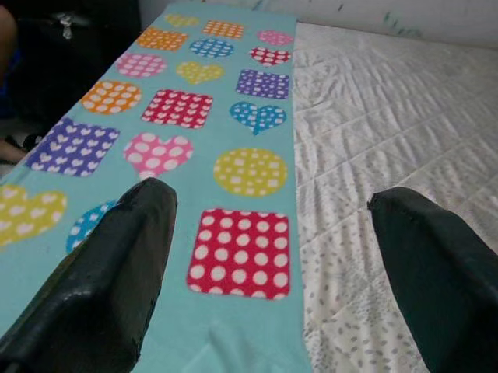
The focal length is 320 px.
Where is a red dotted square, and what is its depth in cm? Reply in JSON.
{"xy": [241, 256], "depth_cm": 43.9}
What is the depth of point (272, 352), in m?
0.349
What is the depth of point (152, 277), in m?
0.079
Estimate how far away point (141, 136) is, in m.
0.614
